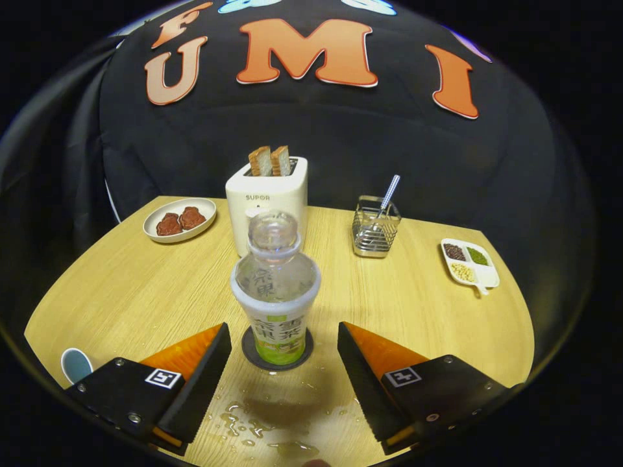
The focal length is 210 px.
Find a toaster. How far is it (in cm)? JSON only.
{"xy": [267, 201], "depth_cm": 28.6}
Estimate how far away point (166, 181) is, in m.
0.693
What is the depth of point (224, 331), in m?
0.130
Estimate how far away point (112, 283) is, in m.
0.331
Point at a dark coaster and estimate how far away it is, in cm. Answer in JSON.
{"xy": [252, 353], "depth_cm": 22.5}
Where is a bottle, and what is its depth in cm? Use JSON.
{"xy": [276, 292], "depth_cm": 12.1}
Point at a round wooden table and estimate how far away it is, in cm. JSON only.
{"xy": [137, 292], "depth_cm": 31.7}
